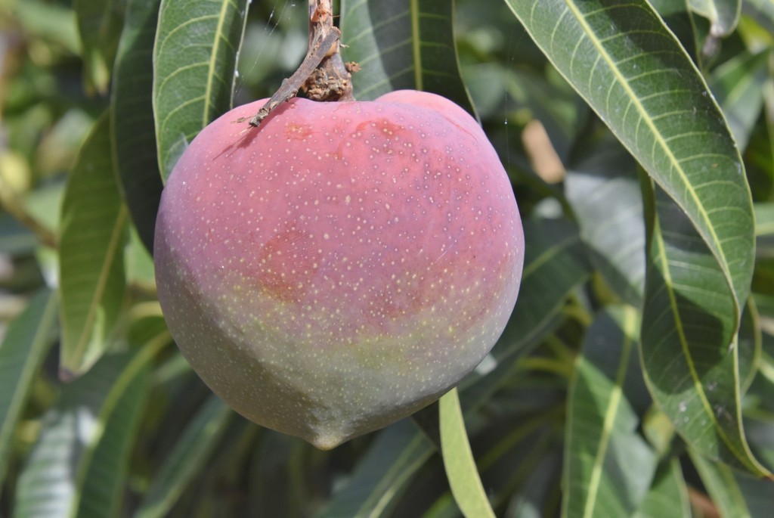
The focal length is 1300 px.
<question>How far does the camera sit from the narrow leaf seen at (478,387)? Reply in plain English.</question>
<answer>In camera coordinates, the narrow leaf seen at (478,387) has a depth of 446 mm.</answer>
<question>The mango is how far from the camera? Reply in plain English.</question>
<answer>Along the camera's viewing axis, the mango is 298 mm out.</answer>
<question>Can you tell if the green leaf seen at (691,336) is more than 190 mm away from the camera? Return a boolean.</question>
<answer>true</answer>
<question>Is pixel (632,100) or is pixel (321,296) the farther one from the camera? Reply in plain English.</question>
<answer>Between pixel (321,296) and pixel (632,100), the one that lies farther from the camera is pixel (632,100).</answer>
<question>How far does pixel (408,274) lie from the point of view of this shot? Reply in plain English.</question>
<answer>The distance from the camera to pixel (408,274) is 301 mm.</answer>
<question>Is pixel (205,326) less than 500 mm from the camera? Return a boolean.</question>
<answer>true</answer>
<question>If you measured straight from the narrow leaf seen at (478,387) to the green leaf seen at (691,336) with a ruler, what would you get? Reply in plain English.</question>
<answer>Taking depth into account, the narrow leaf seen at (478,387) and the green leaf seen at (691,336) are 88 mm apart.</answer>
